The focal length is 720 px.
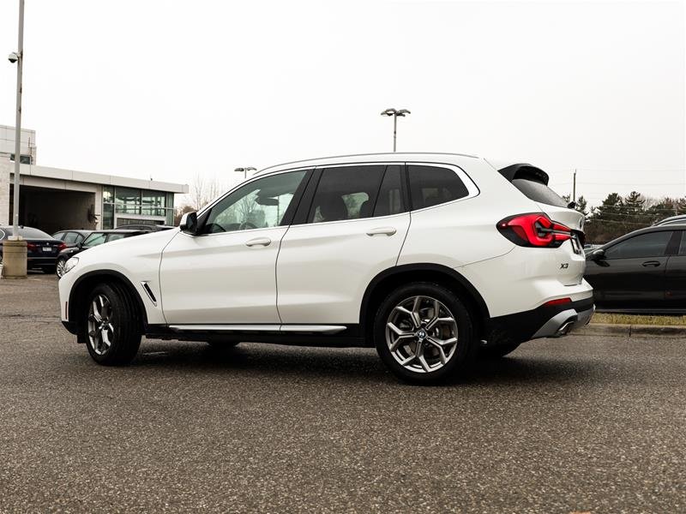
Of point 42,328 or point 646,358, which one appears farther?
point 42,328

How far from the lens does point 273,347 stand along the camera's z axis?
792 cm

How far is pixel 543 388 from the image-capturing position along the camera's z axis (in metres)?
5.35

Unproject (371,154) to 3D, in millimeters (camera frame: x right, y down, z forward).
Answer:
(238, -849, 5969)

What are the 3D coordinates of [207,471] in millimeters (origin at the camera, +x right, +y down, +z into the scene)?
(-637, 1013, 3395)

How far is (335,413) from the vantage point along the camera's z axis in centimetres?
457

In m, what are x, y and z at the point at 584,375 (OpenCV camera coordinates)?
(1.98, 0.98, 5.92)

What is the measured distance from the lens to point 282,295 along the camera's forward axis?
19.0ft

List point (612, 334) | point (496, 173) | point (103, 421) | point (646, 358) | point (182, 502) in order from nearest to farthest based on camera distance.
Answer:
1. point (182, 502)
2. point (103, 421)
3. point (496, 173)
4. point (646, 358)
5. point (612, 334)

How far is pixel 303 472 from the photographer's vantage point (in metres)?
3.37

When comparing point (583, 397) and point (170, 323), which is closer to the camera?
point (583, 397)

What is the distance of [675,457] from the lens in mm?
3551

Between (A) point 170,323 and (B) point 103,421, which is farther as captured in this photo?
(A) point 170,323

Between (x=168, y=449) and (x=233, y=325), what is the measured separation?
7.46 ft

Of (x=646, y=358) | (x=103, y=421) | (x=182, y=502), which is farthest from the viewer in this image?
(x=646, y=358)

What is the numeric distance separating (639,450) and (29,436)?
10.9ft

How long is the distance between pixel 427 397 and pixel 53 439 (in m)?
2.41

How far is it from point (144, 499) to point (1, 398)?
2.58m

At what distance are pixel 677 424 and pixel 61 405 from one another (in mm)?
3925

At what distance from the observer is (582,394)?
5.11m

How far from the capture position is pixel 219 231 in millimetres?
6266

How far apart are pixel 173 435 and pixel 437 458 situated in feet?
4.94

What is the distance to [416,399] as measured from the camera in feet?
16.2
